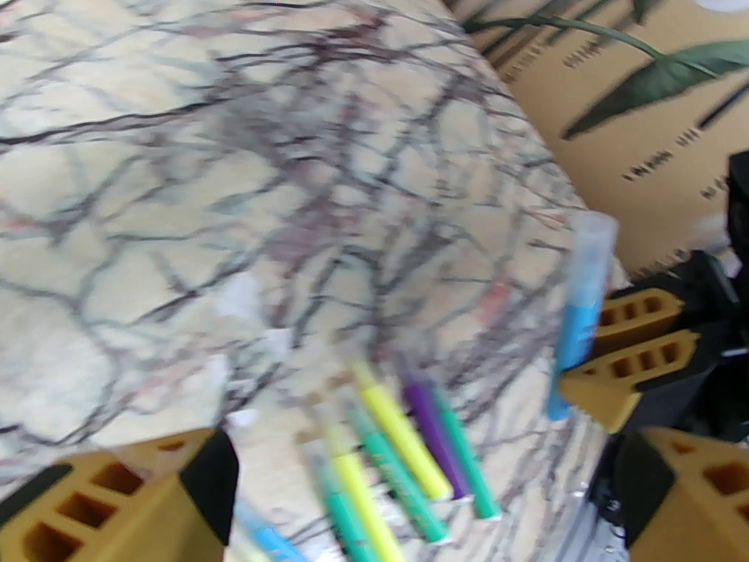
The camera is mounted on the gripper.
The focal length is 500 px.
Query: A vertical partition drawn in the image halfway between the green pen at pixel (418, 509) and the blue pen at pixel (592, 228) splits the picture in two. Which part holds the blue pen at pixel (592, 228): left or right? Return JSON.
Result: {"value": "right"}
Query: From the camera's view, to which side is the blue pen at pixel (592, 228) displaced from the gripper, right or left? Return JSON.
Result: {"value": "right"}
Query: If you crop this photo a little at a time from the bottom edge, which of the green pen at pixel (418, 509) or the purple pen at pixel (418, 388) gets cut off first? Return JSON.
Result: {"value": "the green pen"}
